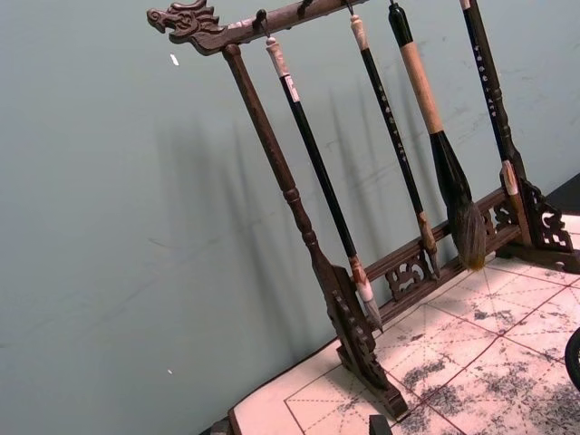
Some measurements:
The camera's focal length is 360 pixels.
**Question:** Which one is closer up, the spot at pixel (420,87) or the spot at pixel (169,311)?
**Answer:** The spot at pixel (420,87)

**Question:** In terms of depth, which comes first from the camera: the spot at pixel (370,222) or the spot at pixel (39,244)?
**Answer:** The spot at pixel (39,244)

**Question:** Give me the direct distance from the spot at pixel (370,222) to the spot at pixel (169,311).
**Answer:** 9.4 inches

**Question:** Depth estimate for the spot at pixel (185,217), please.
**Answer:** 14.2 inches

